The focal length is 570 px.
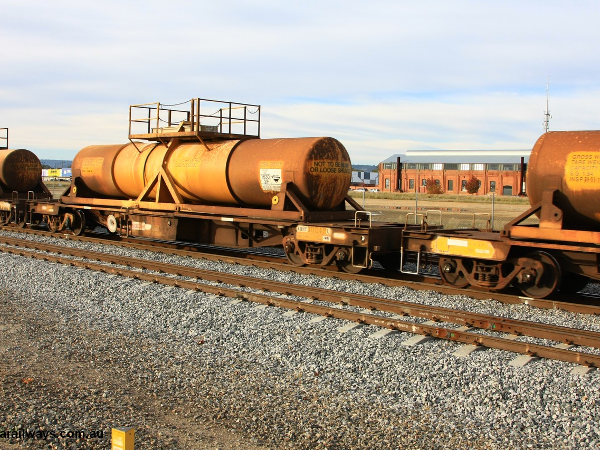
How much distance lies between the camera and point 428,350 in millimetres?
7119

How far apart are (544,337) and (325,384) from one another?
3304 millimetres

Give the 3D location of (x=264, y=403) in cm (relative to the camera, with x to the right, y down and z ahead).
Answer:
(-35, 179, 568)

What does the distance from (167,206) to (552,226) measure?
10.1 meters

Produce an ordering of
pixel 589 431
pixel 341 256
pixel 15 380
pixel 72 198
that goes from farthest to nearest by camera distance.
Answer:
pixel 72 198
pixel 341 256
pixel 15 380
pixel 589 431

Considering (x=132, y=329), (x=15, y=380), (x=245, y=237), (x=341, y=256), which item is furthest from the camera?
(x=245, y=237)

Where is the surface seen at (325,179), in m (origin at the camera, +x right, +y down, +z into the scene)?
(0.61, -1.07, 13.45)

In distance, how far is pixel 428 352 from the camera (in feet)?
23.1

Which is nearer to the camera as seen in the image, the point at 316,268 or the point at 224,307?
the point at 224,307

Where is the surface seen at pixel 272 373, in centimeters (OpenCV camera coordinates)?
(-32, 172, 660)

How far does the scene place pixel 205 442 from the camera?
4854 millimetres

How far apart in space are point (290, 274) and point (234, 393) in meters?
6.63

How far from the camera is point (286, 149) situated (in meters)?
13.4

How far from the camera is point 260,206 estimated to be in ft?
48.4

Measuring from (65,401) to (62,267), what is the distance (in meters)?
8.08

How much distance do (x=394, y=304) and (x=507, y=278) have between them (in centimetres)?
244

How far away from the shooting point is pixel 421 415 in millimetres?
5472

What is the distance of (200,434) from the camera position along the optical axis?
16.4 feet

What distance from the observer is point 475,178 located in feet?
256

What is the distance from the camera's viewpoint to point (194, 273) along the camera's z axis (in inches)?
468

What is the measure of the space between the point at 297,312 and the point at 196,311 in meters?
1.61

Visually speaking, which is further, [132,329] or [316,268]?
[316,268]

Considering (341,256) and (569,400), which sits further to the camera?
(341,256)
